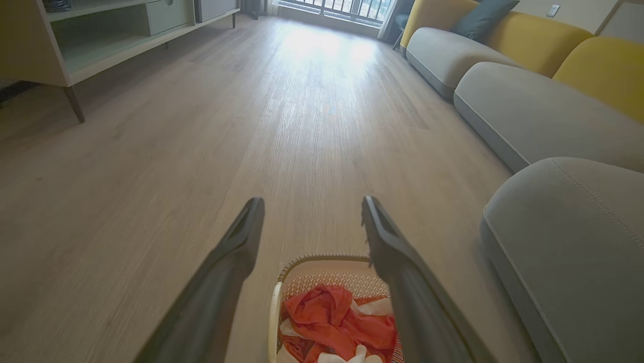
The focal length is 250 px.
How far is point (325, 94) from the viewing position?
1.493 m

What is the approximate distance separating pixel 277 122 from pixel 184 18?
3.008ft

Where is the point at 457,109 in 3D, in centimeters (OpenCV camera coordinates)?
(92.6, -42.9, 162.8)

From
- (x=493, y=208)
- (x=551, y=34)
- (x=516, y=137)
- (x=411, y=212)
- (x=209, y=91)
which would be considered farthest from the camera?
(x=551, y=34)

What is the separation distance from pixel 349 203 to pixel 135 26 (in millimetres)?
1274

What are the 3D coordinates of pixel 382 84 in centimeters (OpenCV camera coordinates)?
(46.8, -66.4, 182.0)

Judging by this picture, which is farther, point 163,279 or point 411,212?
point 411,212

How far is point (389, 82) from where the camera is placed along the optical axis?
1891 mm

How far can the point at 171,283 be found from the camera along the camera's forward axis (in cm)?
52.4

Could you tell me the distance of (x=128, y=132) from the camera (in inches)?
34.99

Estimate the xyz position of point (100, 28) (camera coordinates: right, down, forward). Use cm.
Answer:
(-104.2, -69.1, 111.6)

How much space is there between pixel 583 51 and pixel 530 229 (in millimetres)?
1587

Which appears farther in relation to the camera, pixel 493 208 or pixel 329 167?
pixel 329 167

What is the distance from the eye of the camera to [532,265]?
1.716ft

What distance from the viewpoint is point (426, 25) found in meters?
2.472

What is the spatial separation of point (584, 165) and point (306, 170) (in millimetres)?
741

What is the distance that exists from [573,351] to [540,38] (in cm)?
205.0

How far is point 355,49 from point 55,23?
2.283m

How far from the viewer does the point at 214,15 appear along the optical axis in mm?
1697

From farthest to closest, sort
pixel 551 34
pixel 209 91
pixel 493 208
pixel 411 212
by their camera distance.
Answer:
pixel 551 34
pixel 209 91
pixel 411 212
pixel 493 208

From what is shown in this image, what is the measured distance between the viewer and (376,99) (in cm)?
157.2

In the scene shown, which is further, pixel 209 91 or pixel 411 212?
pixel 209 91

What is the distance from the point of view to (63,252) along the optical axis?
0.530m
